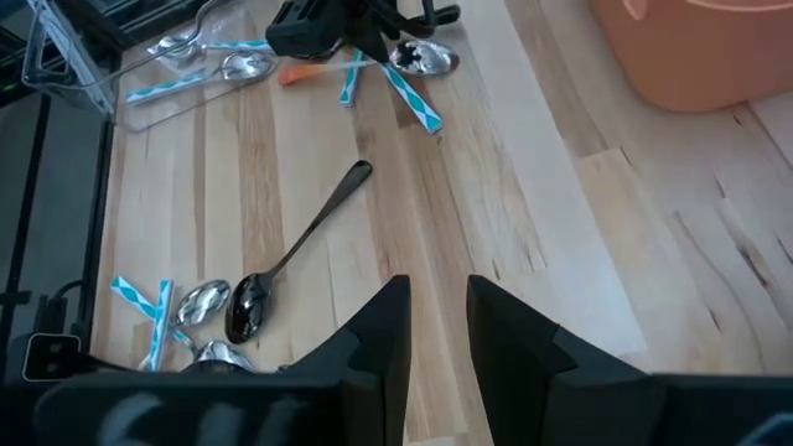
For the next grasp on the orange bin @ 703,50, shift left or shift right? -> right
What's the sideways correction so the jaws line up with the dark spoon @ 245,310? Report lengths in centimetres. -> 14.4 left
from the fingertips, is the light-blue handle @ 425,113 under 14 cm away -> nope
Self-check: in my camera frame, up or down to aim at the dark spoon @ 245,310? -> down
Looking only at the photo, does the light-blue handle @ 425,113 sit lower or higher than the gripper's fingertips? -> higher
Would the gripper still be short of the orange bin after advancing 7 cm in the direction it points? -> yep
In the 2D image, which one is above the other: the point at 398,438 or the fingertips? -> the fingertips
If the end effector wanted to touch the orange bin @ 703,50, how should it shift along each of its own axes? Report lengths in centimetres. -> 16.7 right, 7.1 up and 15.9 forward
